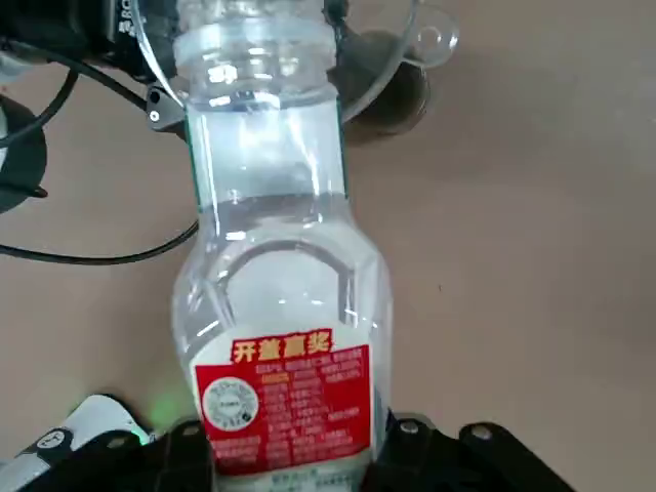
Query: Say the depth of the point at (595,465). Measure in cm. Round it. Tell me briefly.
Result: Approximately 52 centimetres.
Query: Say the depth of the point at (330,201). Measure in cm. Round it. Tell me briefly.
Result: Approximately 11 centimetres.
Query: Say the depth of the point at (418,283). Measure in cm. Round it. Tell me briefly.
Result: Approximately 53 centimetres.
Query: Say the depth of the point at (90,313). Measure in cm. Round it. Tell me briefly.
Result: Approximately 72 centimetres.
Query: Say the depth of the point at (493,216). Measure in cm. Round it. Tell me briefly.
Result: Approximately 49 centimetres.
Query: Say the depth of the point at (206,310). Measure in cm. Round it. Tell me briefly.
Result: Approximately 10 centimetres.
Query: Could you check if the point at (551,412) is closer to the camera than 89 centimetres?
Result: yes
